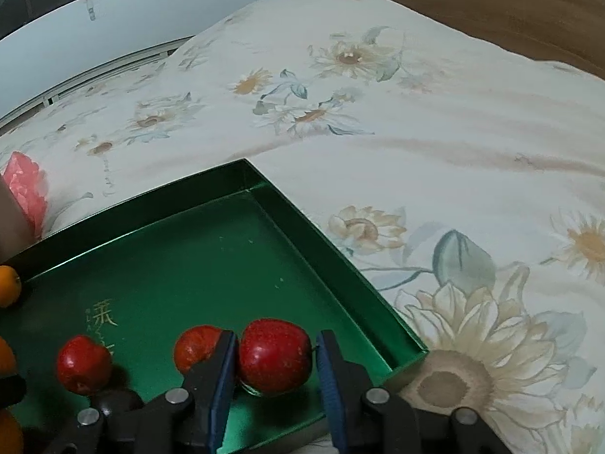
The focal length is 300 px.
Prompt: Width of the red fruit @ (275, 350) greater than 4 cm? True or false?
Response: false

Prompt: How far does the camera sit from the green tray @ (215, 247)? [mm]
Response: 221 mm

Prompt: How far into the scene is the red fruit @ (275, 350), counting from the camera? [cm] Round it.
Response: 11 cm

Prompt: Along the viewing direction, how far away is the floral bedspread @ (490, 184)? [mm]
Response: 214 mm

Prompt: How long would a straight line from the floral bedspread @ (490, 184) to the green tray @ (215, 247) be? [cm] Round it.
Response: 24 cm

